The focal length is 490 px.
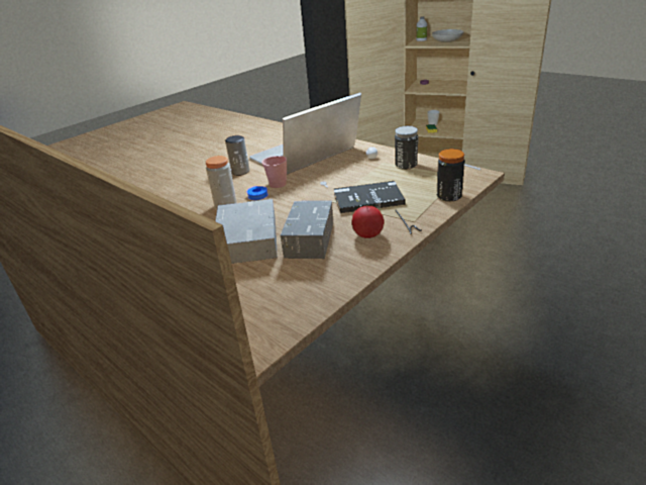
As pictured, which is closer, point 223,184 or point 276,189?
point 223,184

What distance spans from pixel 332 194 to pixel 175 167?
64.5cm

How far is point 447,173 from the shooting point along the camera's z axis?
133.2 cm

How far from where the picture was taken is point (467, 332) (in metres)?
2.066

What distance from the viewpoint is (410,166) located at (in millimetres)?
1575

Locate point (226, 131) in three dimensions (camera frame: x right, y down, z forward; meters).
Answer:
(-0.404, -0.463, 2.056)

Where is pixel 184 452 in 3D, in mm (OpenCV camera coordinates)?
(-401, 605, 1417)

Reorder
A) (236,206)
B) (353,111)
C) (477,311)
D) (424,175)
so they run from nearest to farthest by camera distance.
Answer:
(236,206)
(424,175)
(353,111)
(477,311)

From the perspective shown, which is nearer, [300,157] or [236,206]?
[236,206]

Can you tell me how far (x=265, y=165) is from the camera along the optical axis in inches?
59.38

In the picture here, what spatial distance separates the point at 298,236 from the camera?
1.170m

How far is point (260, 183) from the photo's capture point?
1594mm

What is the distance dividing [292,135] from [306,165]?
149mm

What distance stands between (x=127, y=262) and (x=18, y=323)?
1.774 m

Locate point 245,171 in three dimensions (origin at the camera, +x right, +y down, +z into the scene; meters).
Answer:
(-0.261, -0.240, 1.657)

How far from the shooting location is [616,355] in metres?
1.898

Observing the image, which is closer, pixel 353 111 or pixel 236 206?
pixel 236 206

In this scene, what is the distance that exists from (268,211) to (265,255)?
0.145 meters

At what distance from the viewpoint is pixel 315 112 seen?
1.559 m

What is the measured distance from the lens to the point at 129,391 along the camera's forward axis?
1.541m

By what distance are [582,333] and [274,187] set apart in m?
1.410

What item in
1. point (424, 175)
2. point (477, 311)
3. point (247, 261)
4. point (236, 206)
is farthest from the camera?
point (477, 311)

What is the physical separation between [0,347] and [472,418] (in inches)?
81.24
